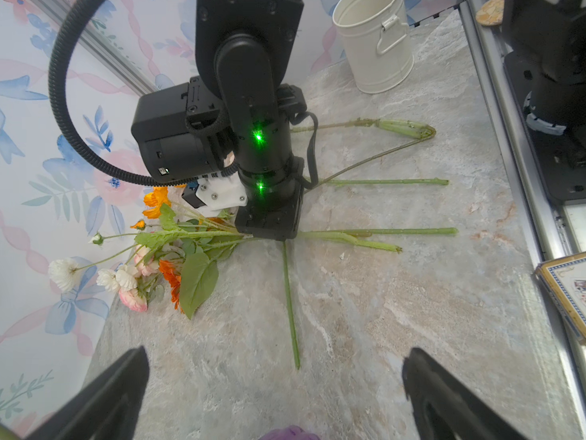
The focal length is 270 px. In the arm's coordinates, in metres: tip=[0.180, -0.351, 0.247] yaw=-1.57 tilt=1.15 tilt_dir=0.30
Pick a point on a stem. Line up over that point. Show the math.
Stem: at (290, 310)
Spot straight below the gripper: (407, 387)
Offset right in the picture ≈ -0.122 m
Offset up in the picture ≈ 0.085 m
Picture right, in the arm's axes = (cos(yaw), sin(yaw)) = (cos(-1.57), sin(-1.57)) = (0.001, -1.000)
Picture up, in the arm's axes = (-sin(yaw), cos(yaw)) = (1.000, 0.001)
Move = offset right × picture right + offset up × picture up = -0.122 × (0.001, -1.000) + 0.085 × (1.000, 0.001) = (0.085, 0.122) m
New position = tip + move = (0.180, -0.351) + (0.085, 0.122) = (0.265, -0.229) m
Distance to move = √(0.085² + 0.122²) = 0.149 m
Lined up before the move (within 0.02 m)? 0.149 ≥ 0.02, so no
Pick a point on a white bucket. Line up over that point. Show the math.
White bucket: at (375, 60)
Spot straight below the gripper: (407, 387)
Offset right in the picture ≈ 0.070 m, after correcting for the viewing angle (in raw pixels, the point is left of the landing spot)
Offset up in the picture ≈ 0.374 m
Picture right, in the arm's axes = (cos(yaw), sin(yaw)) = (cos(-1.57), sin(-1.57)) = (0.001, -1.000)
Picture up, in the arm's axes = (-sin(yaw), cos(yaw)) = (1.000, 0.001)
Move = offset right × picture right + offset up × picture up = 0.070 × (0.001, -1.000) + 0.374 × (1.000, 0.001) = (0.374, -0.070) m
New position = tip + move = (0.180, -0.351) + (0.374, -0.070) = (0.554, -0.421) m
Distance to move = √(0.374² + (-0.070)²) = 0.380 m
Lined up before the move (within 0.02 m)? 0.380 ≥ 0.02, so no
